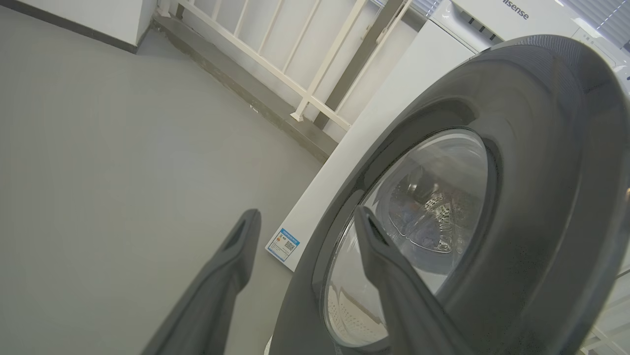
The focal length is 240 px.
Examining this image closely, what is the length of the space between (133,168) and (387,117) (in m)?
0.697

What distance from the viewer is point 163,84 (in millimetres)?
1040

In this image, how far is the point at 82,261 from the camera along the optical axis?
0.464 meters

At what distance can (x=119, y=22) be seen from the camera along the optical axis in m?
0.967

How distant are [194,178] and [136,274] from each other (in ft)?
1.090

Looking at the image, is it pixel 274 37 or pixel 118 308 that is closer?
pixel 118 308

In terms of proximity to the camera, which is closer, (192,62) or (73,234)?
(73,234)

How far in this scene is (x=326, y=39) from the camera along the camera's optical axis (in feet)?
3.460

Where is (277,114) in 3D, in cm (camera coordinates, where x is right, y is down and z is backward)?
(-17.6, -28.0, -117.1)

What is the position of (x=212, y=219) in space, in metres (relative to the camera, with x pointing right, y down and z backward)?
(-0.295, 0.139, -0.698)

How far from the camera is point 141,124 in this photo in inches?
31.74

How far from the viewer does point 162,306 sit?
48.3cm

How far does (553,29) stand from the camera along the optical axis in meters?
0.323

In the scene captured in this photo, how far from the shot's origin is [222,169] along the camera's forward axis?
0.861 m

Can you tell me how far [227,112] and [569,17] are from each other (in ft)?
3.688

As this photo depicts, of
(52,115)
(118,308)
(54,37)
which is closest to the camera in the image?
(118,308)

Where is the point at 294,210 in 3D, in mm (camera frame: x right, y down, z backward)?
(-48, 99, -606)

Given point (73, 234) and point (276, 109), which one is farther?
point (276, 109)

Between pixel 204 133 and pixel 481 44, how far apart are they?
91.5 cm

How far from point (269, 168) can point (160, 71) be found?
701mm

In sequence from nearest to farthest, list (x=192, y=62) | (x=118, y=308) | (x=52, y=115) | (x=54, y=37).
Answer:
(x=118, y=308)
(x=52, y=115)
(x=54, y=37)
(x=192, y=62)

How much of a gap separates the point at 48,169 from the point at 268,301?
2.061 feet

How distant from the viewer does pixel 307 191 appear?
1.869ft
